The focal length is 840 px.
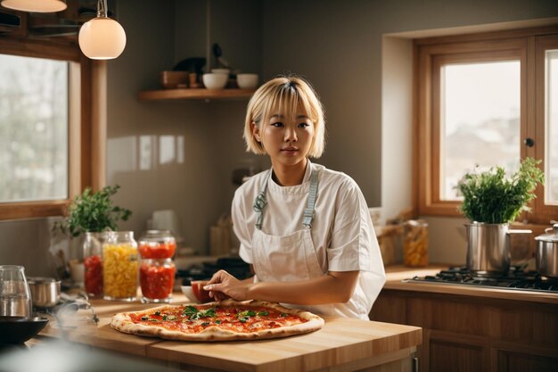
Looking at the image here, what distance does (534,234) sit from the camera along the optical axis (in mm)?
4262

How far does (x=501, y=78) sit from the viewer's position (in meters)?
4.50

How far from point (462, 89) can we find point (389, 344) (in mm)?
2299

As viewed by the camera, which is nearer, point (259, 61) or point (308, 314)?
point (308, 314)

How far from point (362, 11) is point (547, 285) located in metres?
1.76

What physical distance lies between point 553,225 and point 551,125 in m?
0.72

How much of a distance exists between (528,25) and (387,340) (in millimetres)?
2218

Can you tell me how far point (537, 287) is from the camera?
367 centimetres

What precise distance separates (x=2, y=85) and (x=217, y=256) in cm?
150

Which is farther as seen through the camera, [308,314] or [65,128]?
[65,128]

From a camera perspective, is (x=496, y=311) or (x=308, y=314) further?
(x=496, y=311)

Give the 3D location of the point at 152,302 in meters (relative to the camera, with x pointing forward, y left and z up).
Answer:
(3.61, 0.54, -0.50)

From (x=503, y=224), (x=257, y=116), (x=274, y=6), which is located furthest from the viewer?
(x=274, y=6)

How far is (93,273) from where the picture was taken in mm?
3773

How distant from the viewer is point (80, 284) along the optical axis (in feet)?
13.2

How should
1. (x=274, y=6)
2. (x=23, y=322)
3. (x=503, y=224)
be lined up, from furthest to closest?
(x=274, y=6), (x=503, y=224), (x=23, y=322)

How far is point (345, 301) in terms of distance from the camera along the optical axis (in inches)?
120

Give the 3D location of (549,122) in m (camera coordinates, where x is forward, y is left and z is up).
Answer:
(4.32, -1.38, 0.32)

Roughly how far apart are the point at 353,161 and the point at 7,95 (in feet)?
5.99

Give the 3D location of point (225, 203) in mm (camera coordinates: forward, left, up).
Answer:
(5012, 320, -106)

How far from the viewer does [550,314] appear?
11.5 ft

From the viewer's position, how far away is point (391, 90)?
4574 mm

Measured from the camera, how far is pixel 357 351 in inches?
102
